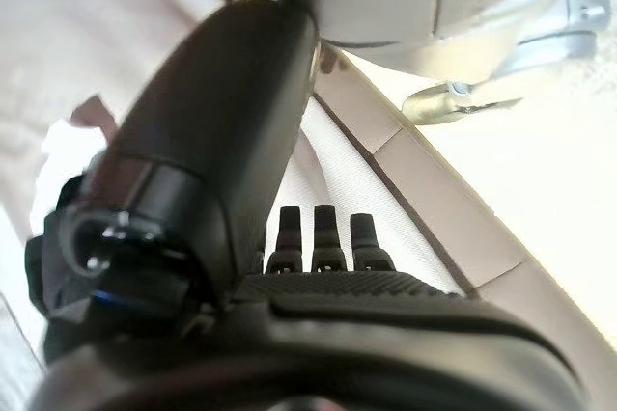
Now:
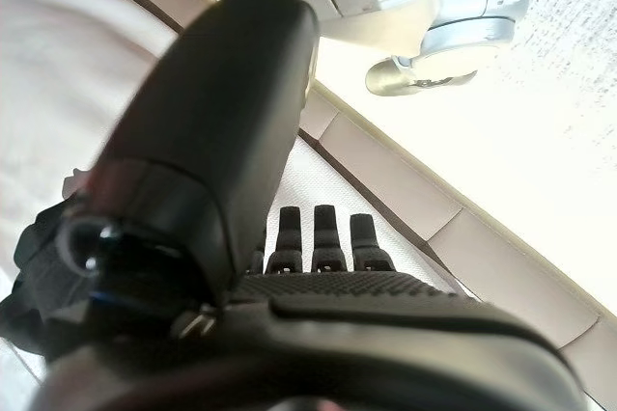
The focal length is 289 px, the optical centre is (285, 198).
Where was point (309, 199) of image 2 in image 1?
hidden
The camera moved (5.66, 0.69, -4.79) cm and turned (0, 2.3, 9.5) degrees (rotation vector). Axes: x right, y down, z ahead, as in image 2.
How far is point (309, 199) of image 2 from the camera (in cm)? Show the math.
Same point in image 1: hidden, so can't triangulate
Estimated depth ~ 45.4 cm
